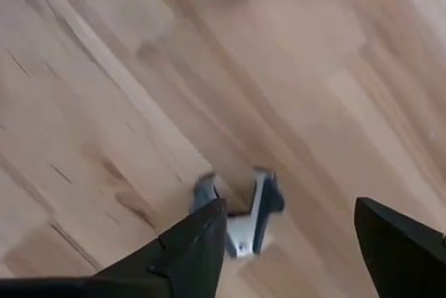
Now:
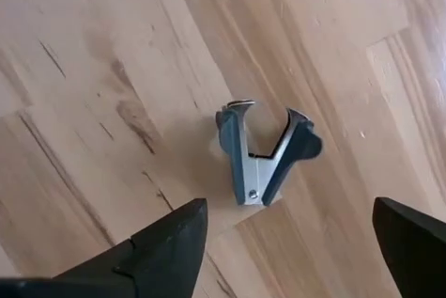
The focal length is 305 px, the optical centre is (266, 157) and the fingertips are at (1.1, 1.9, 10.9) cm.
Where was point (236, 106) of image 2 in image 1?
[204, 181]
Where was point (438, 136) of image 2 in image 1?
[424, 141]
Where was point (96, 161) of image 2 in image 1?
[109, 242]
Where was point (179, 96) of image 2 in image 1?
[163, 174]
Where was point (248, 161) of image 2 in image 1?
[230, 220]
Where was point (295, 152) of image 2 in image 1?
[266, 206]
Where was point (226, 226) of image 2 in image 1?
[229, 274]
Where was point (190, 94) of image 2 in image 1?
[171, 170]
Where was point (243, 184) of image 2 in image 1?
[230, 241]
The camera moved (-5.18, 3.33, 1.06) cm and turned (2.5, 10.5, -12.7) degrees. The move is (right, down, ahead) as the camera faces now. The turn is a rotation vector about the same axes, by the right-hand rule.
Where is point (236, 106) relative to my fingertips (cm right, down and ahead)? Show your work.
Same point in image 1: (204, 181)
Lens distortion: small
Corrected for the turn = (204, 181) rotated by (-2.5, -10.5, 12.7) degrees = (137, 175)
Shift in x = 137 - 236 = -99 px
Pixels from centre = 137 - 266 = -129 px
Depth = (focal length · move right - pixels from centre · move ahead) / shift = (305 · (-5.18) - (-129) · 1.06) / (-99) = (-1579.9 - (-136.74)) / (-99) = -1443.16 / (-99) = 14.6 cm
Right of the camera = (x - centre x) · depth / focal length = (236 - 266) · 14.6 / 305 = -1.4 cm
Down from the camera = (y - centre y) · depth / focal length = (106 - 157) · 14.6 / 305 = -2.4 cm
Offset = (right, down, depth) - fingertips = (-1.4, -2.4, 14.6) - (1.1, 1.9, 10.9) = (-2.5, -4.3, 3.7) cm
If I closed now, would that point be between the fingertips? no
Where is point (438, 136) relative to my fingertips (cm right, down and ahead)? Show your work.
Same point in image 1: (424, 141)
Lens distortion: small
Corrected for the turn = (424, 141) rotated by (-2.5, -10.5, 12.7) degrees = (357, 182)
Shift in x = 357 - 438 = -81 px
Pixels from centre = 357 - 266 = 91 px
Depth = (focal length · move right - pixels from centre · move ahead) / shift = (305 · (-5.18) - 91 · 1.06) / (-81) = (-1579.9 - 96.46) / (-81) = -1676.36 / (-81) = 20.7 cm
Right of the camera = (x - centre x) · depth / focal length = (438 - 266) · 20.7 / 305 = 11.7 cm
Down from the camera = (y - centre y) · depth / focal length = (136 - 157) · 20.7 / 305 = -1.4 cm
Offset = (right, down, depth) - fingertips = (11.7, -1.4, 20.7) - (1.1, 1.9, 10.9) = (10.6, -3.3, 9.8) cm
If I closed now, would that point be between the fingertips? no
